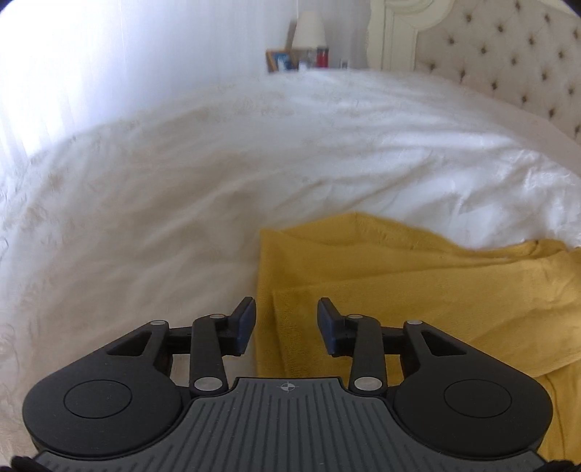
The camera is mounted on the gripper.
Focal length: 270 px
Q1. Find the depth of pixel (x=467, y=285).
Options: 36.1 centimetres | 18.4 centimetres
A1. 18.4 centimetres

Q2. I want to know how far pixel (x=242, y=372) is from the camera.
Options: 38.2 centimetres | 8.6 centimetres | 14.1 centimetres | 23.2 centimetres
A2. 14.1 centimetres

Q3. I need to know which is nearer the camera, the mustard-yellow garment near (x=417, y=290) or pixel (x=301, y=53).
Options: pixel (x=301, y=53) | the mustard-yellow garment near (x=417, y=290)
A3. the mustard-yellow garment near (x=417, y=290)

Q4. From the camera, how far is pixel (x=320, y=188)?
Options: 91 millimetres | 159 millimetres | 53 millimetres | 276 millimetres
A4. 276 millimetres

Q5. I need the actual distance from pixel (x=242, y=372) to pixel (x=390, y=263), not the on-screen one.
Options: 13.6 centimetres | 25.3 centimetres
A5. 13.6 centimetres

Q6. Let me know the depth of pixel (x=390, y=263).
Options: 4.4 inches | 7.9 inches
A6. 7.9 inches

